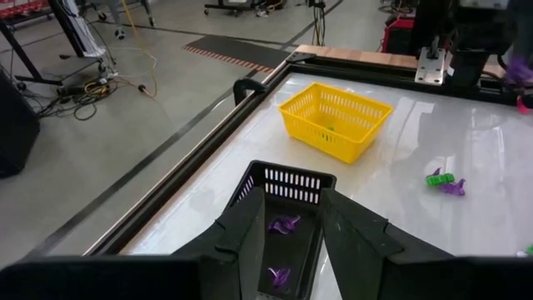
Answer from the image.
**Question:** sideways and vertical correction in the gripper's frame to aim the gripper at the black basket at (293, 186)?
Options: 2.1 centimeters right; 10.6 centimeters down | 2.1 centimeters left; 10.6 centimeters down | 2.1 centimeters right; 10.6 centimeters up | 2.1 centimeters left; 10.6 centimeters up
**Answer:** 2.1 centimeters right; 10.6 centimeters down

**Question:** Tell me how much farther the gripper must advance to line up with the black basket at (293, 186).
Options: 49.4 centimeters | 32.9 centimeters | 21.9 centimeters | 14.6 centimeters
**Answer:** 21.9 centimeters

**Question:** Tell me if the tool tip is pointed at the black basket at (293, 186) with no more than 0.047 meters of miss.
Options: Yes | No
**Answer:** No

